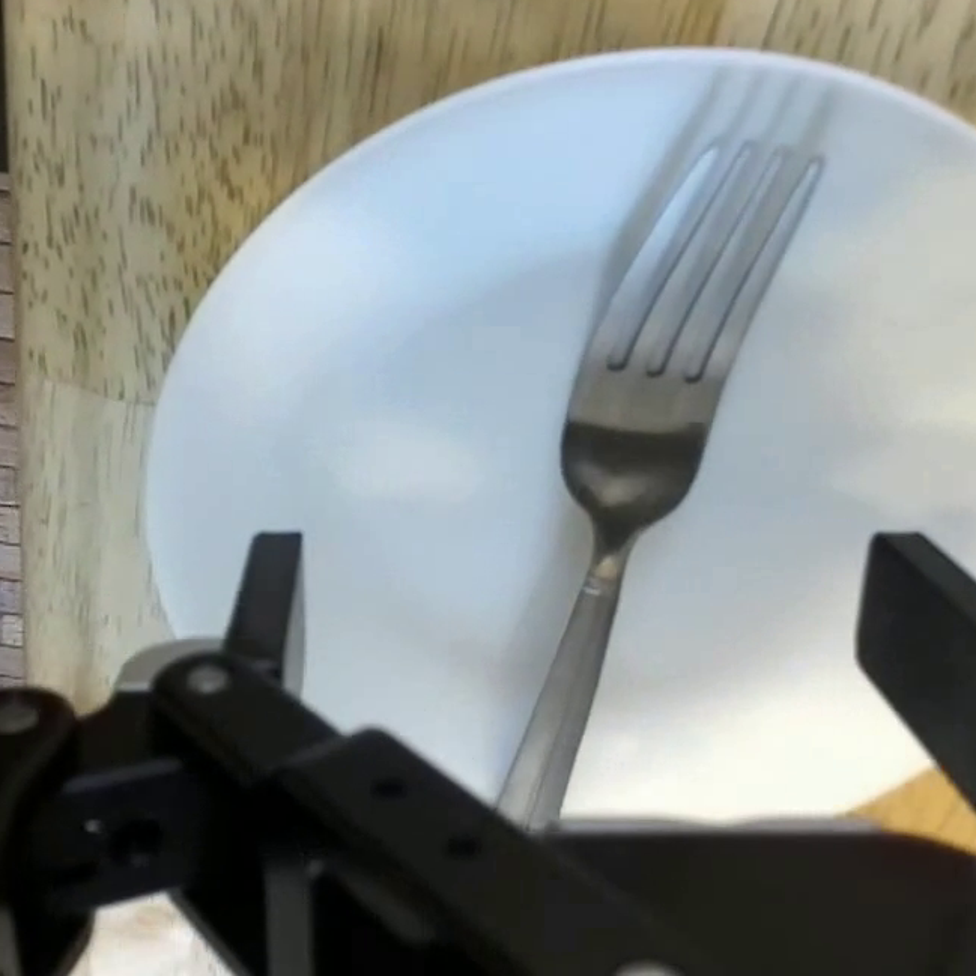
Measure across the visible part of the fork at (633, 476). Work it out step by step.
Physical span: about 2.5 cm
Edges: (561, 447), (684, 497)
Span in pixels = sqrt((684 - 561)^2 + (497 - 447)^2) = 133 px
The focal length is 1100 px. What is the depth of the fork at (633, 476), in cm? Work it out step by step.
Distance from the camera = focal length * physical span / span in pixels = 1100 * 2.5 / 133 = 20.7 cm
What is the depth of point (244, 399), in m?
0.198
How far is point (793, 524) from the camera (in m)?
0.213
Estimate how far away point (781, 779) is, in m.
0.237
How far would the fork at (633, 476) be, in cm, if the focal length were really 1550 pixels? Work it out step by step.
Distance from the camera = focal length * physical span / span in pixels = 1550 * 2.5 / 133 = 29.1 cm
